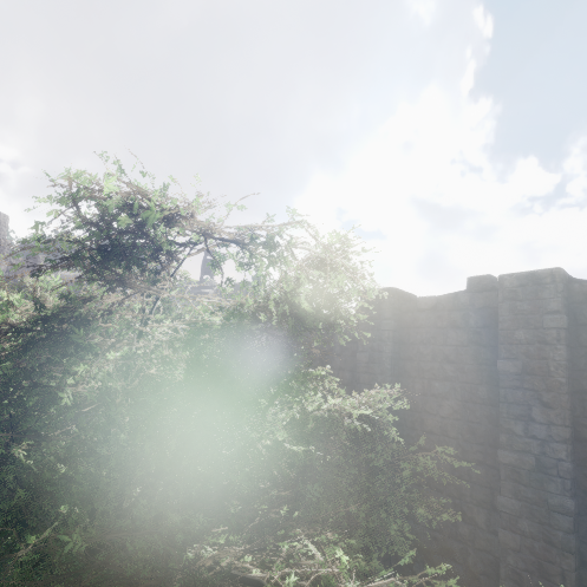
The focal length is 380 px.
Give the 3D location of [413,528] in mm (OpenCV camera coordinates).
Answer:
(3222, 6291, 9587)

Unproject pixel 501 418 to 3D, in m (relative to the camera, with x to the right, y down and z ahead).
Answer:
(4.69, 2.86, 8.30)

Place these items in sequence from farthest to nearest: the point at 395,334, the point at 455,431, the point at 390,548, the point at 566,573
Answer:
the point at 395,334, the point at 455,431, the point at 566,573, the point at 390,548

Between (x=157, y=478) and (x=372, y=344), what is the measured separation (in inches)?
336

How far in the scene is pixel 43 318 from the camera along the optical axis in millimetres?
3003

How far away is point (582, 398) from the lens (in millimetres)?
7611

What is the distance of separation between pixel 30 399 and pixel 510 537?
9.19 meters

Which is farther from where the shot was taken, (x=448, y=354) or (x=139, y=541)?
(x=448, y=354)

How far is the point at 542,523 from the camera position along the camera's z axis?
726cm

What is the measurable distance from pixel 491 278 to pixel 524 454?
4193 mm

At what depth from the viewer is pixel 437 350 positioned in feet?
33.7

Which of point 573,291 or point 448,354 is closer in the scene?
point 573,291

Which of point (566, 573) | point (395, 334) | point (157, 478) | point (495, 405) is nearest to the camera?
point (157, 478)

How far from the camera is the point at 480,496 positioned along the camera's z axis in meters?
8.58

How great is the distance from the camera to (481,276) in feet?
32.1

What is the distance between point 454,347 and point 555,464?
3.42 m

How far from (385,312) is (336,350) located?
2.64 m

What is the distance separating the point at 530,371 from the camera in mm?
8098

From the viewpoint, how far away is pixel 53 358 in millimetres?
2691

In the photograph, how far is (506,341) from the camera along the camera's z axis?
862 centimetres

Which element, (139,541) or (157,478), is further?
(157,478)

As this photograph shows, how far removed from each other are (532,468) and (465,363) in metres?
2.76

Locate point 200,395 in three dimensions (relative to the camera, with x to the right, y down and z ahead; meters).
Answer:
(-0.94, 1.05, 3.76)
